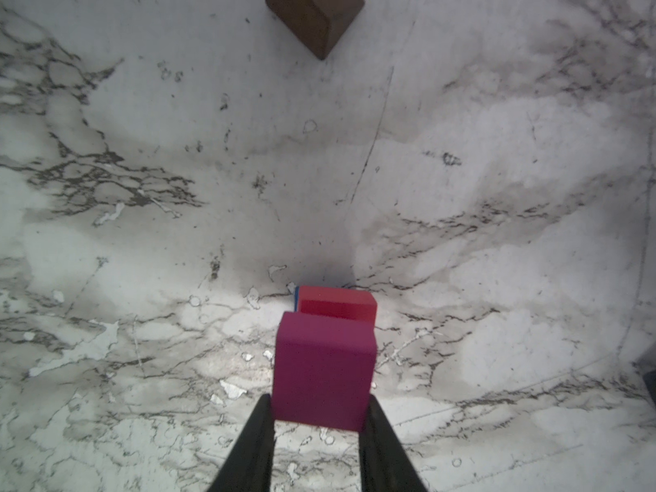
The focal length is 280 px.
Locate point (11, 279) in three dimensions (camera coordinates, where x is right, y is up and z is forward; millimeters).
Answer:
(-139, -14, 113)

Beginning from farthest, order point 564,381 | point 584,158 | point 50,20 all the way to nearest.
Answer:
point 564,381 > point 584,158 > point 50,20

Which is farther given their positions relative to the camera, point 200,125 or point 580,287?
point 580,287

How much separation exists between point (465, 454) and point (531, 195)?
135mm

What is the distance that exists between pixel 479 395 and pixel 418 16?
6.76 inches

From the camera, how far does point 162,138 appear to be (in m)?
0.11

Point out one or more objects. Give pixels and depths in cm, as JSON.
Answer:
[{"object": "brown wedge", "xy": [315, 21], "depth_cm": 9.3}, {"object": "red slab", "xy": [336, 304], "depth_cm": 10.1}, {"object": "pink block", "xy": [322, 370], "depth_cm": 8.1}]

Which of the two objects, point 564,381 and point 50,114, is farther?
point 564,381

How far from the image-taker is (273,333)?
131 millimetres

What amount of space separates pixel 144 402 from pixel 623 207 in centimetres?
25.0

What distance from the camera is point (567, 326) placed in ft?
0.49

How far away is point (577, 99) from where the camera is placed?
129 millimetres

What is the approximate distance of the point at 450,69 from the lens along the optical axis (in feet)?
0.40

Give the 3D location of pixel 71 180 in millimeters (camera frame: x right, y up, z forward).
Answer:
(-107, 25, 110)

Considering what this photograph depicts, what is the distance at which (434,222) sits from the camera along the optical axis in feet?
0.43

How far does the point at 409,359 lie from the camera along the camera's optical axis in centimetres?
14.2

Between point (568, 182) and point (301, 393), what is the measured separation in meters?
0.15

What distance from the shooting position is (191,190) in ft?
0.38
